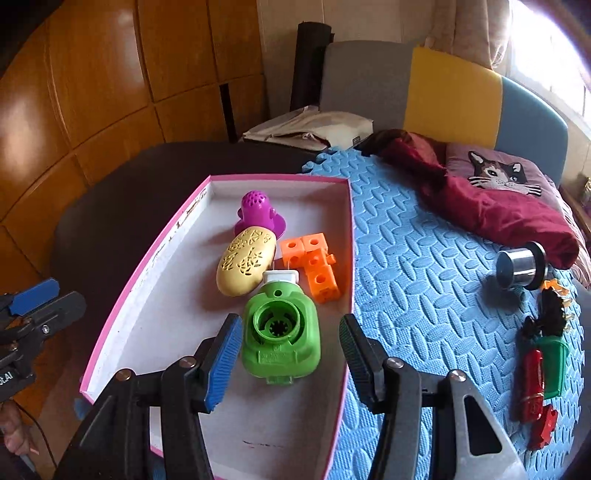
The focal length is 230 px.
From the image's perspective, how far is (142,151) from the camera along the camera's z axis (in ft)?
2.23

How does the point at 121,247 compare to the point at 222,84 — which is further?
the point at 222,84

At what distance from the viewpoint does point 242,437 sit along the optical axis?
4.45 inches

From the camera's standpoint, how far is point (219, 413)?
0.408 feet

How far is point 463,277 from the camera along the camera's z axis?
187 mm

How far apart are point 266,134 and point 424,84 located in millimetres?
627

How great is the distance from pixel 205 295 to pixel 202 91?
1.09 m

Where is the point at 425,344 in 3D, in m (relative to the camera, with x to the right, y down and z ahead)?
(0.108, 0.070, 0.150)

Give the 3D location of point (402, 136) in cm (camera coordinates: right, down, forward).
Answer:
(27.1, -29.5, 44.4)

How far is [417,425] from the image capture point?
43 millimetres

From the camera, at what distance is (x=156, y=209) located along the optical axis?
0.34 meters

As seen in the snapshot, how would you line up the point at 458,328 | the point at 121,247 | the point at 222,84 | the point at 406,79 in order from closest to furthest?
the point at 458,328 → the point at 121,247 → the point at 406,79 → the point at 222,84

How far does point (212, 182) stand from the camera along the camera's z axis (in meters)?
0.28

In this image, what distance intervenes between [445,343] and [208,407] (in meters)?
0.18

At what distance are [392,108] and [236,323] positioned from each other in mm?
925

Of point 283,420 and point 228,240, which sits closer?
point 283,420

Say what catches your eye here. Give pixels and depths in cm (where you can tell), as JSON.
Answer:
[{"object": "dark red cloth", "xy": [499, 211]}, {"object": "yellow oval case", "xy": [246, 262], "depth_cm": 17.8}, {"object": "pink-rimmed white tray", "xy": [155, 307], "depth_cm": 18.4}, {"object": "purple perforated toy", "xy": [259, 212], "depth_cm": 21.5}, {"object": "blue mat", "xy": [425, 277], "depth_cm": 19.2}, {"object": "metal cylinder", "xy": [519, 268]}]

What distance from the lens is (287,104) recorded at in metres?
1.17
